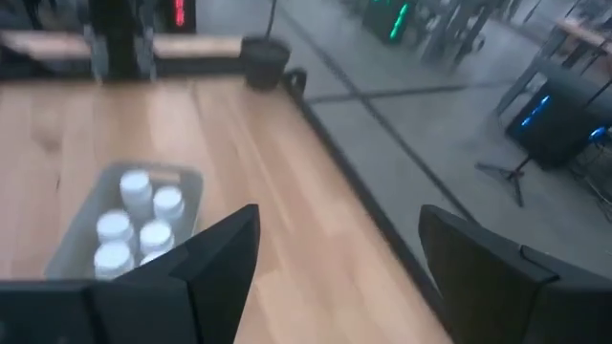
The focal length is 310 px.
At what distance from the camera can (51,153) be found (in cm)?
52.2

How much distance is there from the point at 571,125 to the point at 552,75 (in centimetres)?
47.5

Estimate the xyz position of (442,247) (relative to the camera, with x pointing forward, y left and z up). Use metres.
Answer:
(0.085, -0.037, -0.021)

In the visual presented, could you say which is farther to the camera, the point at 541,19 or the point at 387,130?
the point at 541,19

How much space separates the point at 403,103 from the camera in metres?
2.670

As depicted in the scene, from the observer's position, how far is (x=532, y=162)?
8.121 feet

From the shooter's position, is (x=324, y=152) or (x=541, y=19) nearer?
(x=324, y=152)

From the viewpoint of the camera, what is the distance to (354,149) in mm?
2090

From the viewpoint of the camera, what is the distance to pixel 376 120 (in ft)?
7.852

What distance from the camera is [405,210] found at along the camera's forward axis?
1807mm

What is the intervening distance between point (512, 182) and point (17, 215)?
2583 mm

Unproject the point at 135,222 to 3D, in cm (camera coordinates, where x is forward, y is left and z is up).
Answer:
(47.3, 26.3, -7.9)

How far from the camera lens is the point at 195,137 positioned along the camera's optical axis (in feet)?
2.049

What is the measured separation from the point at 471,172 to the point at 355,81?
1.233 m

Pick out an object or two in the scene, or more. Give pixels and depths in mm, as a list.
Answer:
- bottles (156, 237): 390 mm
- basket (188, 180): 483 mm

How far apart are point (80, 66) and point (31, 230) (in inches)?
15.75

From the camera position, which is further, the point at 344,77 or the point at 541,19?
the point at 541,19

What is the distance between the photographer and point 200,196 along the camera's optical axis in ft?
1.635
